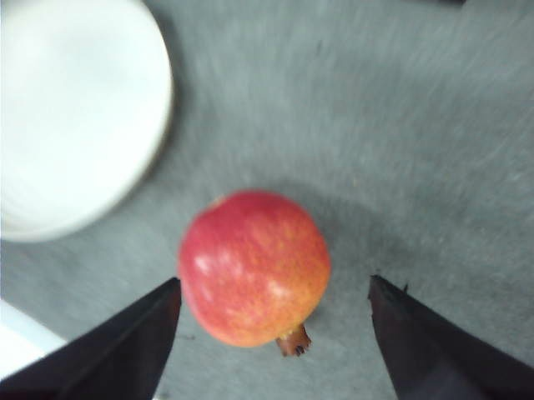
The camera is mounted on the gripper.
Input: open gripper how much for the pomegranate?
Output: 7.3 cm wide.
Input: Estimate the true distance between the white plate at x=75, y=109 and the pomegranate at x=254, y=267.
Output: Looks like 21.8 cm.
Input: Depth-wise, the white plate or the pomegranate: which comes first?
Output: the pomegranate
